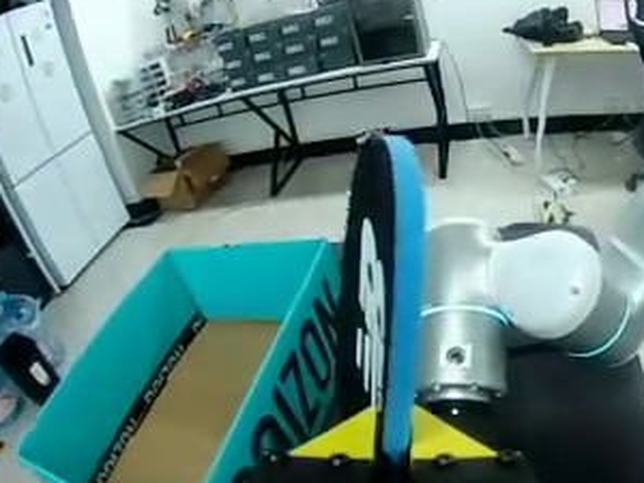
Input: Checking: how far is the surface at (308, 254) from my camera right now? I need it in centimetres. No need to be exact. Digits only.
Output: 61
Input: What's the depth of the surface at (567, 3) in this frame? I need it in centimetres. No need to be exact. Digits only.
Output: 222
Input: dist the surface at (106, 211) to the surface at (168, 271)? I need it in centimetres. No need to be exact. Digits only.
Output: 302
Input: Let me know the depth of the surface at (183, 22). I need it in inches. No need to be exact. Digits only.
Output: 126
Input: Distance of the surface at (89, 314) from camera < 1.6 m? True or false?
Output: False.
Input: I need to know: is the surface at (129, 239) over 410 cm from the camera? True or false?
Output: False.
